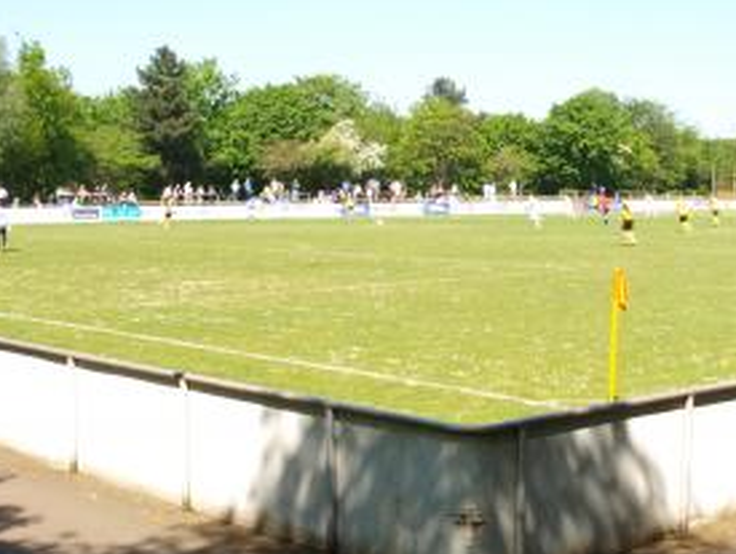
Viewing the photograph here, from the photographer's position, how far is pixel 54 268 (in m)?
33.8

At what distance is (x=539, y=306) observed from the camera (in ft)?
77.9

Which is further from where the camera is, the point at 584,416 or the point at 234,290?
the point at 234,290

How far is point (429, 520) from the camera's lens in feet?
26.4

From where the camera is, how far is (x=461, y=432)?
7.77m

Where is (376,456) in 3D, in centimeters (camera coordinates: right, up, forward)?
(6, -116, 844)

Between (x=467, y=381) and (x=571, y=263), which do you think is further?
(x=571, y=263)

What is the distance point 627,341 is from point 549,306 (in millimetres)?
5291

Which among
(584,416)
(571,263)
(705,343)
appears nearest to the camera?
(584,416)

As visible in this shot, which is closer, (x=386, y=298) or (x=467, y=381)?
(x=467, y=381)

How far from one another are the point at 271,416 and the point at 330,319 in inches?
487

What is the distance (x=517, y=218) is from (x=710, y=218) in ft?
36.7

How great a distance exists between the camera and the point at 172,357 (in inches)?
697

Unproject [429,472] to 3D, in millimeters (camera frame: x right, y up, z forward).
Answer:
(381, -1207, 8018)

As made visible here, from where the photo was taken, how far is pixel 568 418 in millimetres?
8248

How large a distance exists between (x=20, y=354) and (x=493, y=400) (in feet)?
15.7

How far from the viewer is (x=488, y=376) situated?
15.7m

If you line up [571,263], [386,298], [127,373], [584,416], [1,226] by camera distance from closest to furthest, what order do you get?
1. [584,416]
2. [127,373]
3. [386,298]
4. [571,263]
5. [1,226]

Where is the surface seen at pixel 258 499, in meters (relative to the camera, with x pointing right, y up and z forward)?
(-0.78, -1.61, 9.57)

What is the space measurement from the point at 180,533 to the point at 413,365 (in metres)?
7.24

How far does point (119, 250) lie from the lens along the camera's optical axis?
4209 centimetres

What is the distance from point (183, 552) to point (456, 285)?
64.8 ft

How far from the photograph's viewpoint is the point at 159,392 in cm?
1063
